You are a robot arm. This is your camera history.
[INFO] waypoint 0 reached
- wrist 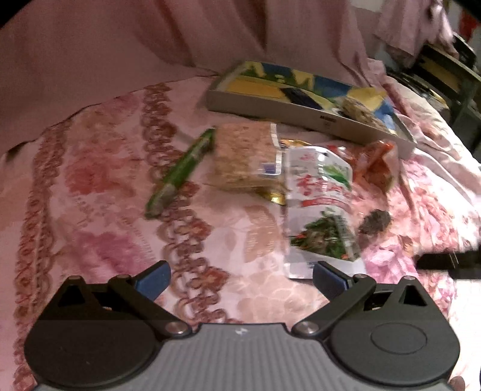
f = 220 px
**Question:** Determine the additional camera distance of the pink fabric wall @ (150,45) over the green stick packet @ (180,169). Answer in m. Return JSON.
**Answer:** {"result_m": 0.148}

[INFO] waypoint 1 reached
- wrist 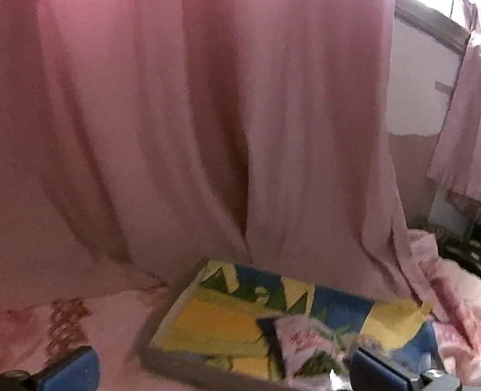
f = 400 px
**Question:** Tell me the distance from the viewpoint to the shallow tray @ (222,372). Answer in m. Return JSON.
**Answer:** {"result_m": 0.357}

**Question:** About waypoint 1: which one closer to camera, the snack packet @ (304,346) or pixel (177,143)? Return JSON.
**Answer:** {"result": "snack packet @ (304,346)"}

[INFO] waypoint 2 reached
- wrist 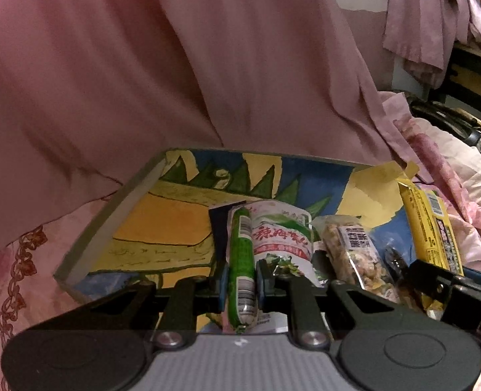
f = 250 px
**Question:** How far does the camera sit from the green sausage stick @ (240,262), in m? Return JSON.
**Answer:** {"result_m": 0.137}

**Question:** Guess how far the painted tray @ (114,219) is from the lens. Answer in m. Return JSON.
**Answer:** {"result_m": 0.260}

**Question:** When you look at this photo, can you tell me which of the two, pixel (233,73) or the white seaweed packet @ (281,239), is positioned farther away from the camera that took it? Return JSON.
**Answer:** {"result": "pixel (233,73)"}

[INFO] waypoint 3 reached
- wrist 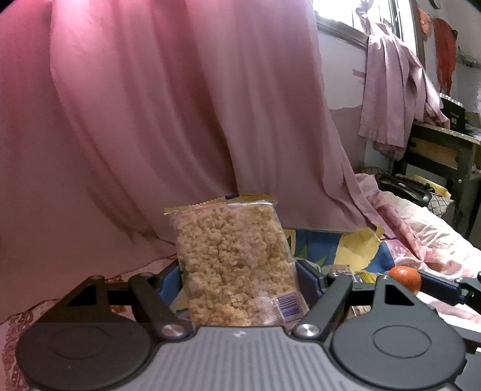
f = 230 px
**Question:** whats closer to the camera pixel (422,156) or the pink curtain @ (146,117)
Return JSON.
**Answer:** {"result": "pink curtain @ (146,117)"}

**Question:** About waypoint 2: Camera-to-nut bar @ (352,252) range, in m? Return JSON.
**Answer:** {"result_m": 0.187}

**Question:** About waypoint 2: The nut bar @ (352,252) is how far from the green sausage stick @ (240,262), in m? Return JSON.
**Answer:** {"result_m": 0.107}

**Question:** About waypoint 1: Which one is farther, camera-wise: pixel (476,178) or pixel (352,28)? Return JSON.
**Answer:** {"result": "pixel (476,178)"}

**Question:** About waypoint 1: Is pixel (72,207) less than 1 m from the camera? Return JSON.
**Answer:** {"result": true}

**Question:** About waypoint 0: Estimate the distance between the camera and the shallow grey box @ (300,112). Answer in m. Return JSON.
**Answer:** {"result_m": 0.295}

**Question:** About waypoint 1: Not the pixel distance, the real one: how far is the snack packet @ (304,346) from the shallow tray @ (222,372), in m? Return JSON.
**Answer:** {"result_m": 0.117}

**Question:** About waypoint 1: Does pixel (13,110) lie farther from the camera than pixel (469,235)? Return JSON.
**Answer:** {"result": false}

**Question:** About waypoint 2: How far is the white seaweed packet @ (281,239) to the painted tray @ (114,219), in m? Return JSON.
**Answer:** {"result_m": 0.190}

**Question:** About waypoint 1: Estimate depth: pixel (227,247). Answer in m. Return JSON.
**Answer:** {"result_m": 0.661}

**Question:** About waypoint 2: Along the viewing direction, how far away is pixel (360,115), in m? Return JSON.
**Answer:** {"result_m": 0.386}

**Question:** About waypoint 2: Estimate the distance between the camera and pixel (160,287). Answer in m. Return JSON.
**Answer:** {"result_m": 0.206}

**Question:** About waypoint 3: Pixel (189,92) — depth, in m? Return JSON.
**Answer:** {"result_m": 0.424}

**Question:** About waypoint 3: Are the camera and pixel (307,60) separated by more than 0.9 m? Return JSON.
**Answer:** {"result": false}

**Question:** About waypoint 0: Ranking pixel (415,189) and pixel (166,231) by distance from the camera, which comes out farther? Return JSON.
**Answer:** {"result": "pixel (415,189)"}

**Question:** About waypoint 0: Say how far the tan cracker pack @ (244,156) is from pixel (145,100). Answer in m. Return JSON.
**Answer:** {"result_m": 0.220}

